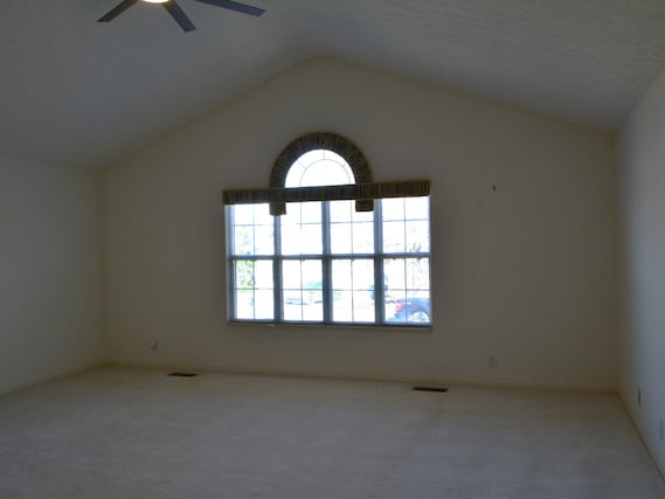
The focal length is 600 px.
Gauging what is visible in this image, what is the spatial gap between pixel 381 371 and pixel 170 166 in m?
3.29

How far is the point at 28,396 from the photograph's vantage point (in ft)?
18.8

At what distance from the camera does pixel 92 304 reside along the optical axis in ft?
23.1

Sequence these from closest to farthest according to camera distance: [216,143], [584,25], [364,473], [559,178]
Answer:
[584,25] → [364,473] → [559,178] → [216,143]

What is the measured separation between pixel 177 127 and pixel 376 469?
4553 millimetres

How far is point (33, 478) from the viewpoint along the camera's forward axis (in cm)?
373

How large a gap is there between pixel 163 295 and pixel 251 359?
4.30 ft

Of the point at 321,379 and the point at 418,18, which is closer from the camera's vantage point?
the point at 418,18

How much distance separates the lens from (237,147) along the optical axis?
6.62 m

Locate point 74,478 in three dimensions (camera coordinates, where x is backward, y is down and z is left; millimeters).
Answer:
(-3713, 1415, 1596)

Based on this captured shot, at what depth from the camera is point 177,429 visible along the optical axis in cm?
467

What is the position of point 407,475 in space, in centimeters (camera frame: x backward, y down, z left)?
(-368, 137, -46)

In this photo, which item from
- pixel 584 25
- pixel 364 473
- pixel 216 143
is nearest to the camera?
pixel 584 25

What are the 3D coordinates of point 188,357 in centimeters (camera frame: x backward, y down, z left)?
(-681, 122, 163)

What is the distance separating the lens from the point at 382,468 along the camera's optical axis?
12.5 feet

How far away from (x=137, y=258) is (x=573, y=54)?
523 centimetres

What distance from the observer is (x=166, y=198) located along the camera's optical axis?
689 centimetres

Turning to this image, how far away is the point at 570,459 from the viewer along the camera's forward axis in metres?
3.88

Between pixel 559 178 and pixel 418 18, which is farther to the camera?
pixel 559 178

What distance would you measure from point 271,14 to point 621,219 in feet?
11.3

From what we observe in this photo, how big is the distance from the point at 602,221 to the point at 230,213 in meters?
3.80

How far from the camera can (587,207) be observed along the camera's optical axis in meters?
5.50

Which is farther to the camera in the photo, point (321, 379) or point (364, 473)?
point (321, 379)
